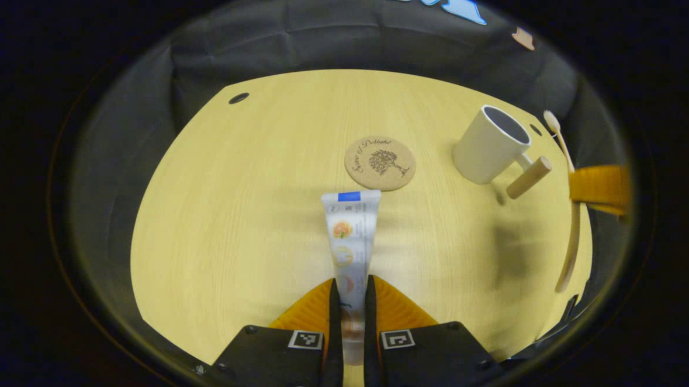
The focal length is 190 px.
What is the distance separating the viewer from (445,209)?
219 mm

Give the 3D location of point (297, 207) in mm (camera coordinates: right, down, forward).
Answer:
(-58, 19, 226)

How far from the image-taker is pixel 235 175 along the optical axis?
0.255 m

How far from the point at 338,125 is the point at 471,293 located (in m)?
0.351

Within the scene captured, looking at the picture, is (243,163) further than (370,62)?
No

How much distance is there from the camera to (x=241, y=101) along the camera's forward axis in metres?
0.386

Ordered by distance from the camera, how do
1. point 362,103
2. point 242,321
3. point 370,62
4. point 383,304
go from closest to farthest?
point 383,304 < point 242,321 < point 362,103 < point 370,62

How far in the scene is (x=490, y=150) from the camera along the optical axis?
17.4cm

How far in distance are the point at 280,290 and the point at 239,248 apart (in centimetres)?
7.8

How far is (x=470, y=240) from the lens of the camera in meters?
0.194

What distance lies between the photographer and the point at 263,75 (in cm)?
57.6

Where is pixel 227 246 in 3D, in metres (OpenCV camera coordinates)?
(-0.152, 0.075, 0.199)

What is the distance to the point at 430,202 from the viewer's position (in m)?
0.225

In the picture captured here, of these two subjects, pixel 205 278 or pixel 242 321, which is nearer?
pixel 242 321

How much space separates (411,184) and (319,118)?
0.214m

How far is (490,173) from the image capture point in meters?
0.200

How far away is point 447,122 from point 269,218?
37.9 cm
